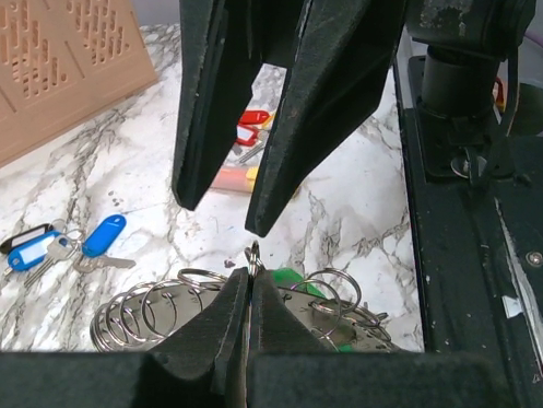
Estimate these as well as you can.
Question: what is distance between the surface at (x=508, y=133) and the surface at (x=530, y=142)
Round it.
Answer: 0.02 m

Question: I need to know which of the surface at (x=81, y=80) and the surface at (x=176, y=59) is farther from the camera.
Answer: the surface at (x=176, y=59)

Question: Tell me the distance from the viewpoint to the surface at (x=378, y=59). Round it.
Answer: 0.15 m

Question: How far does the camera sit from the surface at (x=508, y=133)? Round it.
Answer: 0.39 m

Question: Is it the surface at (x=535, y=393) or the surface at (x=530, y=142) that's farther from the camera?
Answer: the surface at (x=530, y=142)

